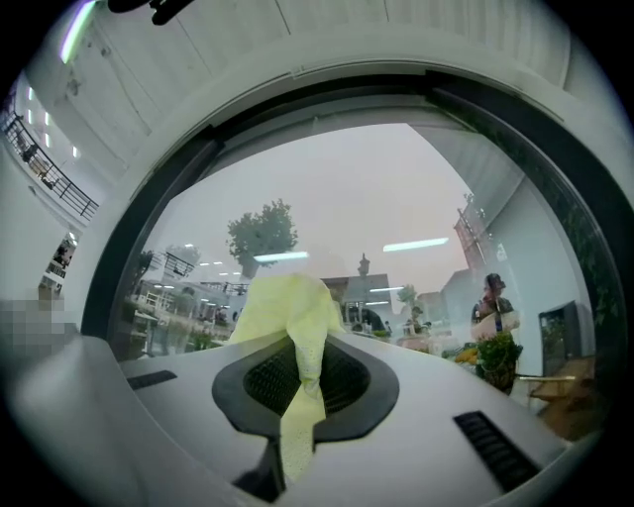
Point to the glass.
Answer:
(347, 188)

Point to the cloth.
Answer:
(294,318)

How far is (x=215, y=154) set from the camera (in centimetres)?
92.2
